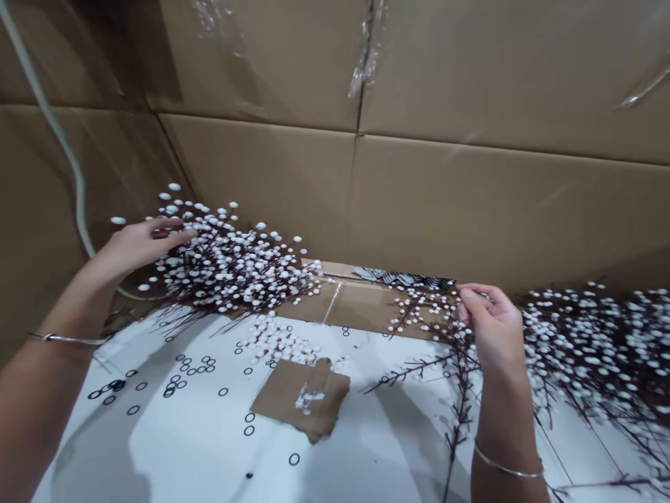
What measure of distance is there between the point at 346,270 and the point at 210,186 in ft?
1.412

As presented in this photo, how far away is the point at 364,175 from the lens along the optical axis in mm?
396

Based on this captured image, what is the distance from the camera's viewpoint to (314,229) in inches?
20.09

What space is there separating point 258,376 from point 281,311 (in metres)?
0.164

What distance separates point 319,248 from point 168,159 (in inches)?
14.30

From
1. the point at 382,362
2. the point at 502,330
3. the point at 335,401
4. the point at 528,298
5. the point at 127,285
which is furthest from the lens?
the point at 528,298

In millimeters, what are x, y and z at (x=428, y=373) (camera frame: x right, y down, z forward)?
(175, 304, 386)

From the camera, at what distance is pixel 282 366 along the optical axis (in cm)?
39.7

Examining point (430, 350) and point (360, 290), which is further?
point (360, 290)

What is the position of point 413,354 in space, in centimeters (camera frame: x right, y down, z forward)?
(15.8, 27.5, 41.8)

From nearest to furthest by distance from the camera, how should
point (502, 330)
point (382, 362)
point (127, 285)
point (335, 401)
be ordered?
point (502, 330), point (335, 401), point (382, 362), point (127, 285)

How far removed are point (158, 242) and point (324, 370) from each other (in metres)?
0.368

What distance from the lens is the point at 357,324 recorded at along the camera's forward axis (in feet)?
1.599

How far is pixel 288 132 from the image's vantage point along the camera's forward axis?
376mm

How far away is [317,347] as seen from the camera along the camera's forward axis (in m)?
0.435

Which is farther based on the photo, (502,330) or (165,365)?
(165,365)

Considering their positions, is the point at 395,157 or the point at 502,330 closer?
the point at 502,330

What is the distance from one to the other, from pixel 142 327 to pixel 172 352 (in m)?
0.112

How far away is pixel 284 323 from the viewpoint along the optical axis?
0.488m

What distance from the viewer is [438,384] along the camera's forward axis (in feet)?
1.225

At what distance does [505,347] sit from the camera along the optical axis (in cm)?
21.0

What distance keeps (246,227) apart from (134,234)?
0.797ft

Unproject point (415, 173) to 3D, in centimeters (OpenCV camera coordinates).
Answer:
(14.2, -18.1, 37.8)
